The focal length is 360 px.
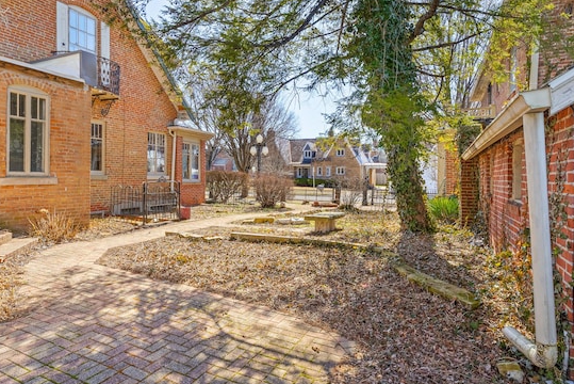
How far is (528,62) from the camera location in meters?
8.79

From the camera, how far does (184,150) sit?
16.0 m

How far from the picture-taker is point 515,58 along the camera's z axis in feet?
40.0

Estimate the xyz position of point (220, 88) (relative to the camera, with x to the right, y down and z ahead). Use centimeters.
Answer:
(-131, -205, 698)

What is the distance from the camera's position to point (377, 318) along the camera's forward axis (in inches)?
153

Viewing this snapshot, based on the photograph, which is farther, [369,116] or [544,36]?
[544,36]

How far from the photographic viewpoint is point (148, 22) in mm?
6002

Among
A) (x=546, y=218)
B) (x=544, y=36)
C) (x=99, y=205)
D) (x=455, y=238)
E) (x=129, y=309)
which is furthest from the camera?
(x=99, y=205)

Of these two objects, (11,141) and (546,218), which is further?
(11,141)

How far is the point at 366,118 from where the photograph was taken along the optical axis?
15.7ft

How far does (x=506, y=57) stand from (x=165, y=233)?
30.1ft

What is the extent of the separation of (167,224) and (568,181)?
9.62 meters

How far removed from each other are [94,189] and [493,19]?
11.6 meters

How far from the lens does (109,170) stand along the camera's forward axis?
39.4 ft

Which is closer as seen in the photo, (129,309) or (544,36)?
(129,309)

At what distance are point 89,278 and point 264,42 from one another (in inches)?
196

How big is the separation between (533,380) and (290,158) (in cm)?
4614

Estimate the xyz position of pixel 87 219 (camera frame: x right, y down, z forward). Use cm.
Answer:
(-502, 68, 881)

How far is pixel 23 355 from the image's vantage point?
2.90 meters

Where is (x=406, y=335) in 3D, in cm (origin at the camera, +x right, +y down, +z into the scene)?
(113, 136, 352)

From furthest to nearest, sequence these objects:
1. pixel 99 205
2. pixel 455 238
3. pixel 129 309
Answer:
pixel 99 205 → pixel 455 238 → pixel 129 309

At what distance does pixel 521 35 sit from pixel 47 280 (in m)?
9.06

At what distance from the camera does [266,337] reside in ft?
11.5
